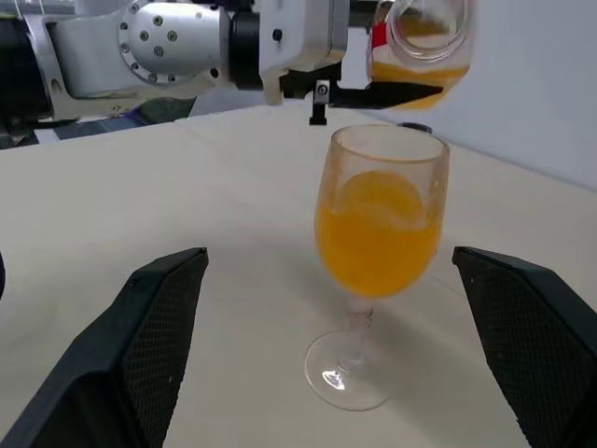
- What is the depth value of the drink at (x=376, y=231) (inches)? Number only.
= 6.8
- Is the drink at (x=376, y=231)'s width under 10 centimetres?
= Yes.
